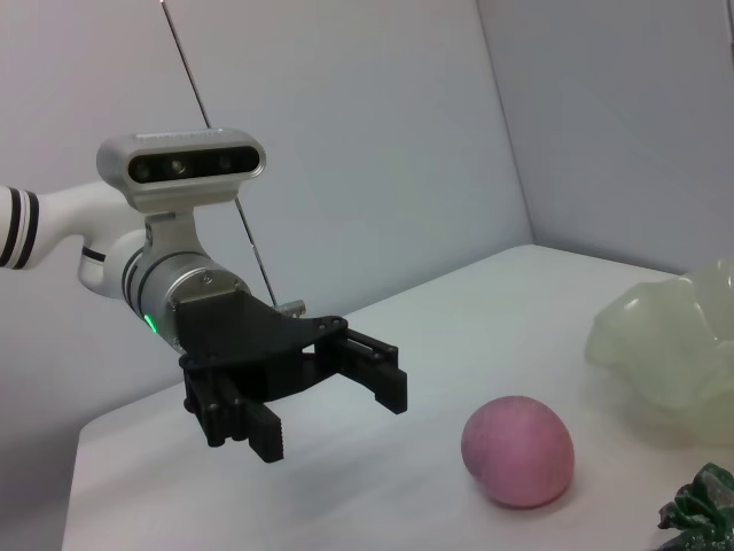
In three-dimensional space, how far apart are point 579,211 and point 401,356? 298 millimeters
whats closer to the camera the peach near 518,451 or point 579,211 The peach near 518,451
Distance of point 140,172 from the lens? 380 millimeters
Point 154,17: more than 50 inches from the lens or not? No
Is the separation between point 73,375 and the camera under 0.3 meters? No
